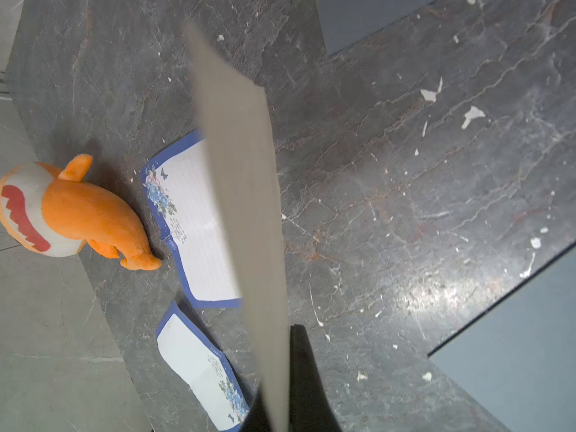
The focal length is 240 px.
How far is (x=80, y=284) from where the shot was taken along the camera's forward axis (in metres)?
0.497

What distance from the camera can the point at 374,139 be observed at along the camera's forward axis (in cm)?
15.1

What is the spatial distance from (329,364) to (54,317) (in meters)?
0.534

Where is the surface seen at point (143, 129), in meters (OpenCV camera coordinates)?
(-0.158, -0.088, 0.261)

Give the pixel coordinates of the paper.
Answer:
(241, 187)

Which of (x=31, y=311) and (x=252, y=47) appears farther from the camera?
(x=31, y=311)

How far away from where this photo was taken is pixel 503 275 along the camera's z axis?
138 millimetres

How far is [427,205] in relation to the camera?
0.483 ft

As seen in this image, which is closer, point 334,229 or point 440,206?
point 440,206

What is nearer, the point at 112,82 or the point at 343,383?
the point at 343,383

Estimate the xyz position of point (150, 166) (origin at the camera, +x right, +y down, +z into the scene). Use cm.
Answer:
(-15.1, -5.1, 26.5)

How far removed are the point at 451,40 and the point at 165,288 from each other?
364mm

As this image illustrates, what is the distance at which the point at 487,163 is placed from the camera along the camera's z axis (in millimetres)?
128

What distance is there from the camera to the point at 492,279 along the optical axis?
0.141 meters

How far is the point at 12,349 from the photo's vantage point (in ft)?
1.370

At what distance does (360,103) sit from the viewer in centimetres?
15.0

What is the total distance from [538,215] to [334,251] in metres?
0.116

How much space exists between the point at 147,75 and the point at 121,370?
565 millimetres
